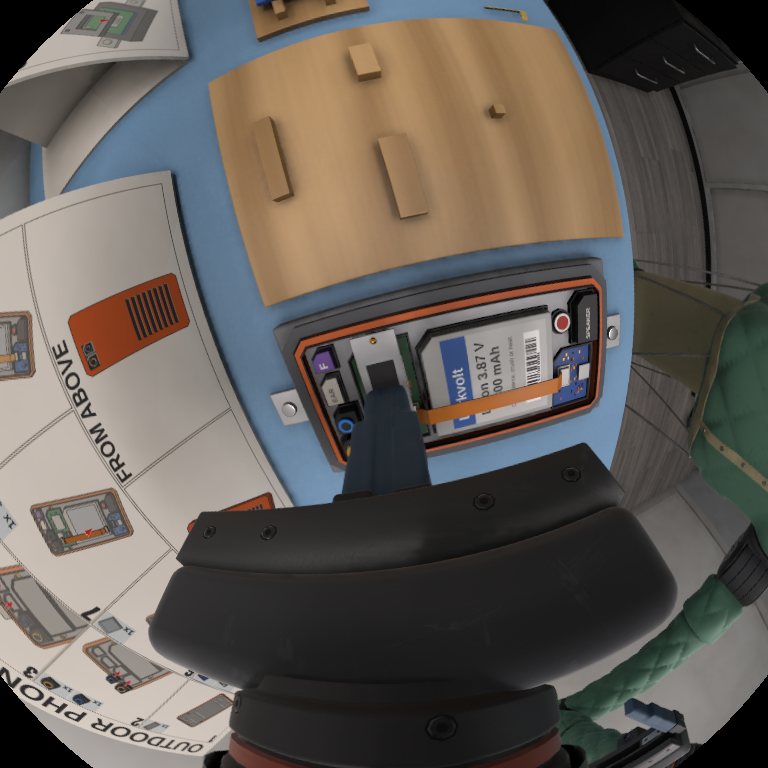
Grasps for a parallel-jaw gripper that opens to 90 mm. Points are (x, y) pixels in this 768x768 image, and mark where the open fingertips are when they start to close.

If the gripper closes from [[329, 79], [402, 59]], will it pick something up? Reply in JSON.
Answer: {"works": true}

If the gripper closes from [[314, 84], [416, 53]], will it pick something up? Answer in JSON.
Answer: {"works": true}

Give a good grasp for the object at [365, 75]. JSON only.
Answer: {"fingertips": [[332, 72], [396, 58]]}

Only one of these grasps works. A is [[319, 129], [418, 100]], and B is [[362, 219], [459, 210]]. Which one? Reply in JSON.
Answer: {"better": "B", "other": "misses"}

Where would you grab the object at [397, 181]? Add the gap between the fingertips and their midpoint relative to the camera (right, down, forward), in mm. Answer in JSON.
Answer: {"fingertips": [[366, 185], [438, 170]], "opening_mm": 37, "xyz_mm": [9, -102, 117]}

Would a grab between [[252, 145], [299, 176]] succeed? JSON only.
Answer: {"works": false, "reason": "slips"}

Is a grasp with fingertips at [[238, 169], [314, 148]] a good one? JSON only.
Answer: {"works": true}

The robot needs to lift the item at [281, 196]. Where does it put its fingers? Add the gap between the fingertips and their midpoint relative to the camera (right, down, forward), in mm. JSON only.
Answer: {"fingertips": [[246, 171], [304, 147]], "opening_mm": 33, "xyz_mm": [-56, -116, 111]}

